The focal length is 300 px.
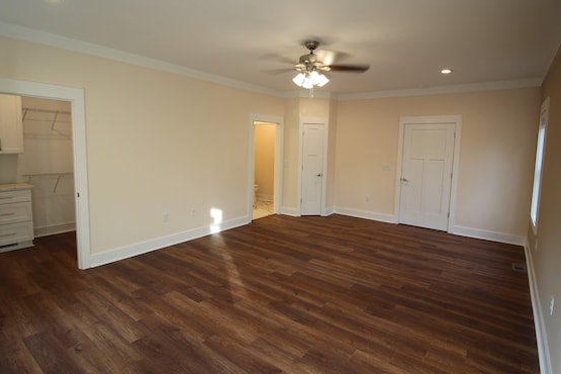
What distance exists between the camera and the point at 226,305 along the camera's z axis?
3027 mm

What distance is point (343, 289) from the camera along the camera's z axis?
3402 mm

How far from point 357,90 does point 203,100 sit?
3.05 meters

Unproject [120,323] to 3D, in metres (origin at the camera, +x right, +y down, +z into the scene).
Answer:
(-1.39, 1.19, 2.72)

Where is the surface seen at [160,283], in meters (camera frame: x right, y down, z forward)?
(-1.34, 1.08, 3.47)

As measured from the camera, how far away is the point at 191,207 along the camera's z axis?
4.92 m

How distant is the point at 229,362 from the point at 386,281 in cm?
210

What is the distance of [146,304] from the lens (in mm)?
3030

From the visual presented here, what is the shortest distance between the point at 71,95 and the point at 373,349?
399cm

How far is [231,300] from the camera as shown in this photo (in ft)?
10.3

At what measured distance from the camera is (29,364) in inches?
87.8

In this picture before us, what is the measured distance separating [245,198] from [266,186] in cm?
254

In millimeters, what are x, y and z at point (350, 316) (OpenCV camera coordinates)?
(651, 1205, 2875)

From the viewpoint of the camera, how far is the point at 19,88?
3.08m

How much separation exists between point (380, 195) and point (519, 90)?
2.89 meters

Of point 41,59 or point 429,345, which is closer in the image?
point 429,345

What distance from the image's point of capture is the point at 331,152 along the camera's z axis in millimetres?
6659

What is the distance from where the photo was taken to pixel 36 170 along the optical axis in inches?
194

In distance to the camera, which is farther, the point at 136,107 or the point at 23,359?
the point at 136,107

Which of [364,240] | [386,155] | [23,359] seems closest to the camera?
[23,359]

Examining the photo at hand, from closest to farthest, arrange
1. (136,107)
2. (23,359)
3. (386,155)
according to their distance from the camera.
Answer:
(23,359)
(136,107)
(386,155)

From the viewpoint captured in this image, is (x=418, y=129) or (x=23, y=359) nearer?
(x=23, y=359)

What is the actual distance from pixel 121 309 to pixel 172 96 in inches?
113
